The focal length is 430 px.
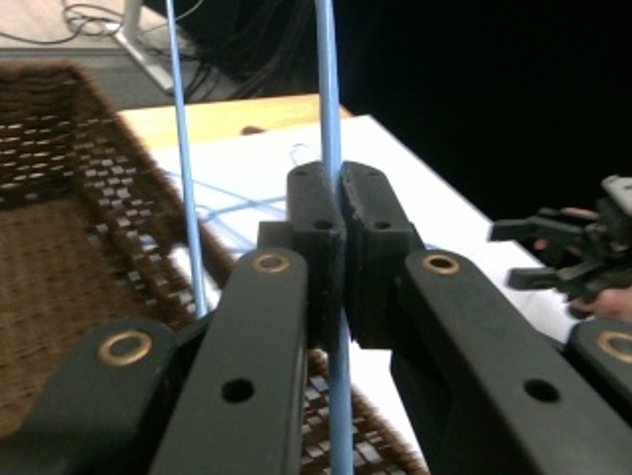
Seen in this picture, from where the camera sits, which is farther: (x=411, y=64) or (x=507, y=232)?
(x=411, y=64)

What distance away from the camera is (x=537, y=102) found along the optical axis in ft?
3.817

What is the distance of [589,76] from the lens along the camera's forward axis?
1.078 m

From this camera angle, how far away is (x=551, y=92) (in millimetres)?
1138

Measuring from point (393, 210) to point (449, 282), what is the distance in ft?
0.079

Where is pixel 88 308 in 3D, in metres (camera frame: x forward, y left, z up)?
(0.308, 0.165, -0.051)

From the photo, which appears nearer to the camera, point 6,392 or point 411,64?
point 6,392

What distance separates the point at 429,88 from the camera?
4.370 feet

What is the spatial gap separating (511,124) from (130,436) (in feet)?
4.410

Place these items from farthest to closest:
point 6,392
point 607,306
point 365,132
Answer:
point 365,132, point 607,306, point 6,392

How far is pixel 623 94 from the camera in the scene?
1.050 meters

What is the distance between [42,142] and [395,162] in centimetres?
50.0

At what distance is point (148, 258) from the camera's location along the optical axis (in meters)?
0.302

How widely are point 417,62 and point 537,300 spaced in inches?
38.00

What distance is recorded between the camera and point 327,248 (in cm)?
8.8

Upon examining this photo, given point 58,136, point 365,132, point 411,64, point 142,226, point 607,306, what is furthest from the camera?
point 411,64

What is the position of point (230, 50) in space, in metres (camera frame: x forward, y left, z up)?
(1.866, 0.374, 0.811)

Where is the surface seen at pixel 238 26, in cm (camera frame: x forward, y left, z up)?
(179.3, 32.6, 88.0)

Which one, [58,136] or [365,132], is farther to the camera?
[365,132]

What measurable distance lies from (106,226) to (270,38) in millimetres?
1599

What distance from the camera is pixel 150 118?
21.00 inches

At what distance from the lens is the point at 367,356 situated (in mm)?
398

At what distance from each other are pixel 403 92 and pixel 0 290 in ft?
4.279
